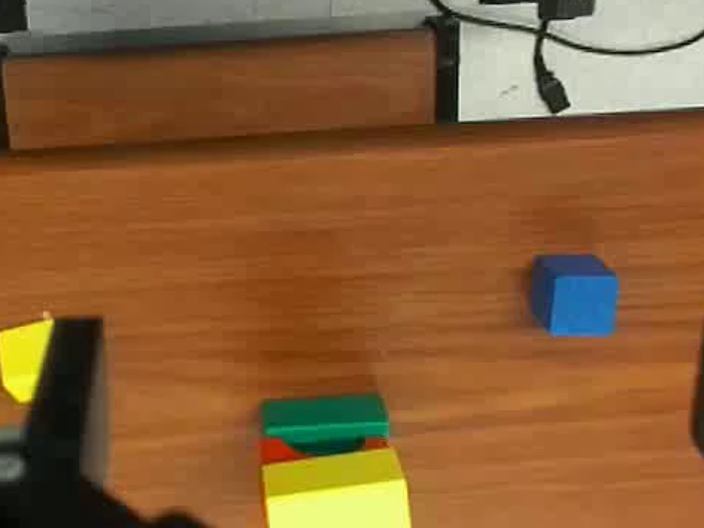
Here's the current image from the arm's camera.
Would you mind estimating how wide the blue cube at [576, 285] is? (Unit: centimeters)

3.9

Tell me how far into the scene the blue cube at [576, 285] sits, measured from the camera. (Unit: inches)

19.8

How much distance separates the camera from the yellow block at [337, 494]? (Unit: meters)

0.487

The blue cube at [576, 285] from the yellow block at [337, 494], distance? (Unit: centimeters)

14.5

